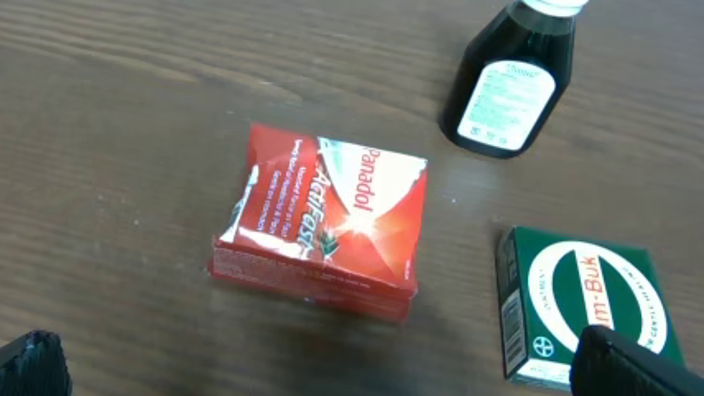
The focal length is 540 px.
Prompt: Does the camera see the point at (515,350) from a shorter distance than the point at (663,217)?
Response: yes

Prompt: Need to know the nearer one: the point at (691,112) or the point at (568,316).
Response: the point at (568,316)

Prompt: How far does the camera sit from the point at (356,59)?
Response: 0.340 m

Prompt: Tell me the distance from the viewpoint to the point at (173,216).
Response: 0.249 m

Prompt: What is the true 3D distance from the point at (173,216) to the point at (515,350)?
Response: 0.161 m

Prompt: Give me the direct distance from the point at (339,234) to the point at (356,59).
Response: 0.158 m

